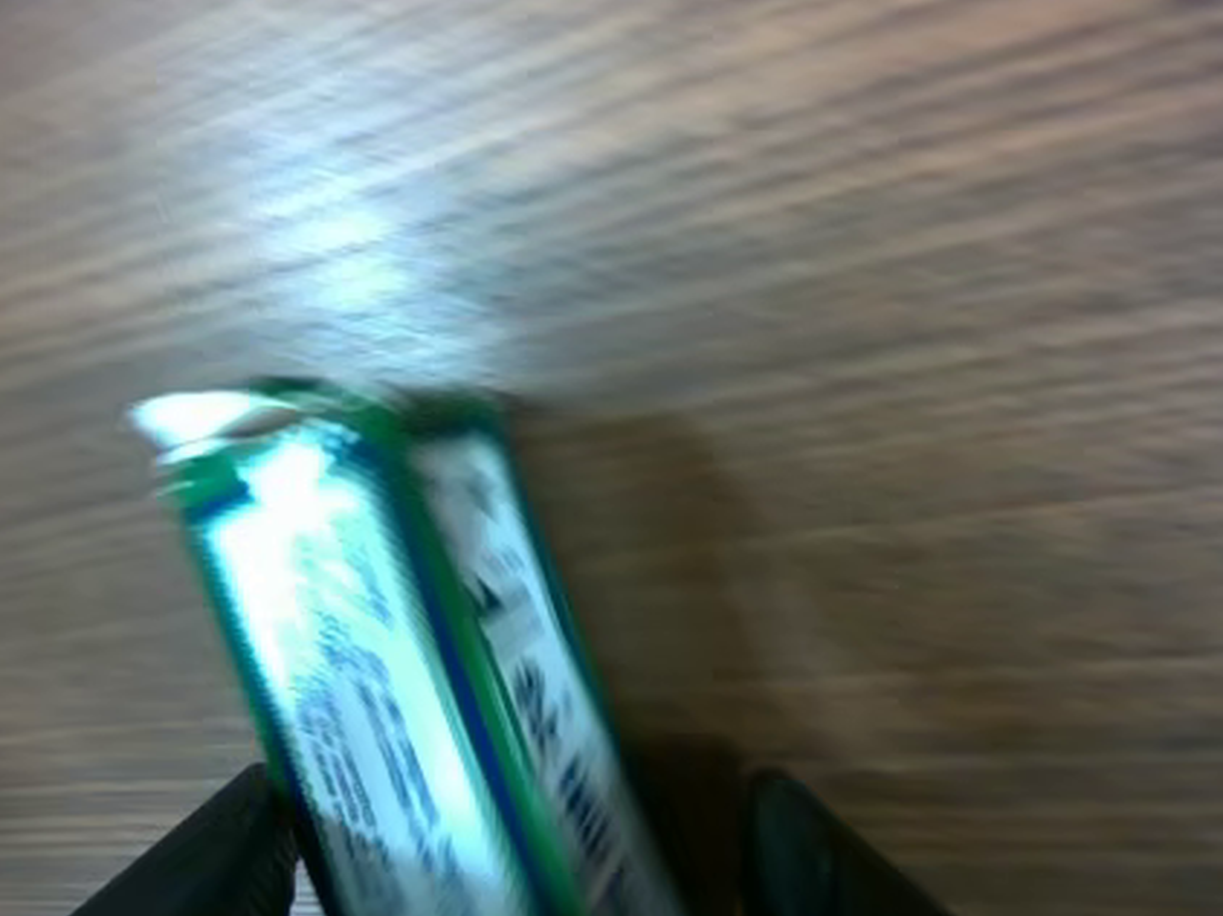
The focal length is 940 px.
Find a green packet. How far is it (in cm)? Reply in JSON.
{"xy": [343, 491], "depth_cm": 7.8}
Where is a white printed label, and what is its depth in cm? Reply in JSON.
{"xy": [305, 549], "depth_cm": 7.9}
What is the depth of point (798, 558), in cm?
9.6
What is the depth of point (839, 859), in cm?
7.1
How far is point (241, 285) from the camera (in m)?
0.119
